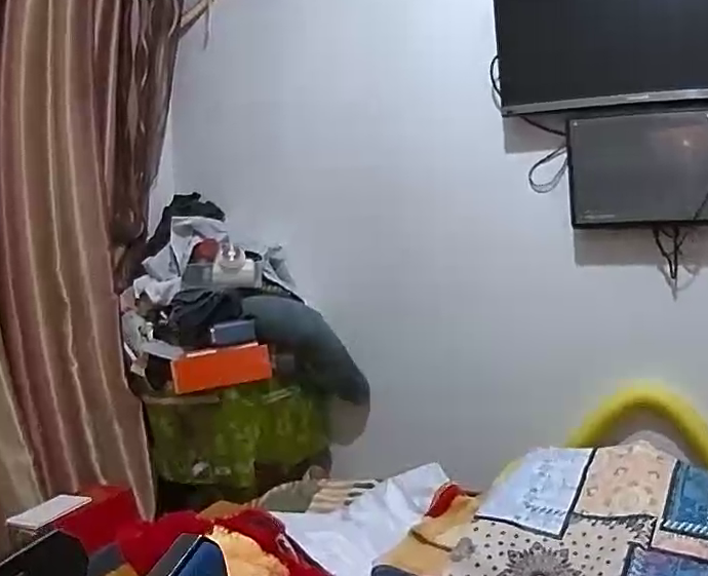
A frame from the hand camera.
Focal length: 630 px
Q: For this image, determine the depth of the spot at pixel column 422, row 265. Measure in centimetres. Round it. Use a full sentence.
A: Relative to the camera, the spot at pixel column 422, row 265 sits at a depth of 187 cm.
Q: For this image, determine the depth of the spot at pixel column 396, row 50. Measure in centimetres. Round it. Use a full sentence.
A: Relative to the camera, the spot at pixel column 396, row 50 sits at a depth of 187 cm.
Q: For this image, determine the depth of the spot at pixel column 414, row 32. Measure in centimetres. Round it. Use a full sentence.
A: Relative to the camera, the spot at pixel column 414, row 32 sits at a depth of 183 cm.
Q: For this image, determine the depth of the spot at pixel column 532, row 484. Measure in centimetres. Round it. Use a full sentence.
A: Relative to the camera, the spot at pixel column 532, row 484 sits at a depth of 88 cm.
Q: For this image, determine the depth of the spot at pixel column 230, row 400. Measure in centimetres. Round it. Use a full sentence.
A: Relative to the camera, the spot at pixel column 230, row 400 sits at a depth of 172 cm.
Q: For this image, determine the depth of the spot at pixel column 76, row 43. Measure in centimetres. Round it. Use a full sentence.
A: Relative to the camera, the spot at pixel column 76, row 43 sits at a depth of 199 cm.
